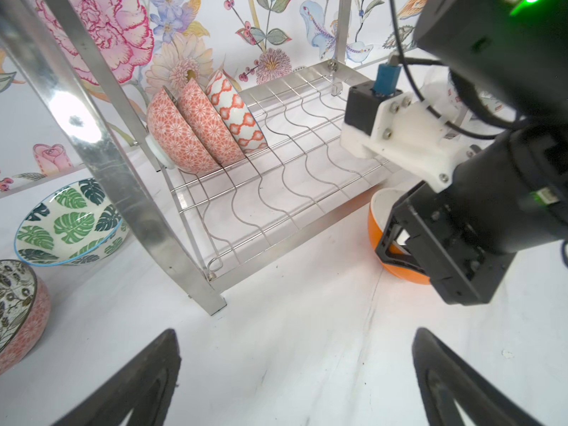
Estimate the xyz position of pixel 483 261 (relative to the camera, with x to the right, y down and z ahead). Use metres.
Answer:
(0.102, 0.023, 0.117)

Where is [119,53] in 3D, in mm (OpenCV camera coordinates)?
(-267, -245, 400)

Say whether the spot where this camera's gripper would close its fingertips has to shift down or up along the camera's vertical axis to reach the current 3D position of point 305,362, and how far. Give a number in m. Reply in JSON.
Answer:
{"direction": "down", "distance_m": 0.090}

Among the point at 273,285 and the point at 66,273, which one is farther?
the point at 66,273

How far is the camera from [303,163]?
0.391 metres

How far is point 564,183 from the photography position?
3.25 inches

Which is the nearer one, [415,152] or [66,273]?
[415,152]

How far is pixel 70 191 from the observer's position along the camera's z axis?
333mm

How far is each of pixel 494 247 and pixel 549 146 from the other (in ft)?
0.163

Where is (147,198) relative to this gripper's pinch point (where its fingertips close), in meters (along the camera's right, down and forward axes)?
(-0.093, -0.057, 0.062)

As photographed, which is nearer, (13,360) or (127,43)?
(13,360)

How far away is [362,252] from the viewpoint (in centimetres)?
29.9

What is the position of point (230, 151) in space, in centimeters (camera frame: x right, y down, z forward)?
(-6.9, -7.6, 31.6)

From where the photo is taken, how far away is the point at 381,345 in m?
0.241

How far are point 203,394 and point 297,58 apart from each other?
59.7 centimetres

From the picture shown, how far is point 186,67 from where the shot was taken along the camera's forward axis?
456 millimetres

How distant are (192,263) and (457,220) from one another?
0.185m

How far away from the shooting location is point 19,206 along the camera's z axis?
39.9cm

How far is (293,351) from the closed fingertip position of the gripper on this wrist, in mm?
172

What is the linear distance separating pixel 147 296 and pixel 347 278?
9.31 inches

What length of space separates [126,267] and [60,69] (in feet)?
0.818

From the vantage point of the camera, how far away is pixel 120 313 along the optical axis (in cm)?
28.5

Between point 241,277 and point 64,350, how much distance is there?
204 mm

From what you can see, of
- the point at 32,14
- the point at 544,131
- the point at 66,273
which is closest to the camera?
the point at 544,131

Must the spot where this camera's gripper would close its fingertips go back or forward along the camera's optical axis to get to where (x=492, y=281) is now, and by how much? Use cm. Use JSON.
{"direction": "forward", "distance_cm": 2.3}

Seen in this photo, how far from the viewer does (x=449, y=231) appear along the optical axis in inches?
4.72

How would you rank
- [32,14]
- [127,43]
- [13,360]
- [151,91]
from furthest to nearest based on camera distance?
[151,91] > [127,43] > [13,360] > [32,14]
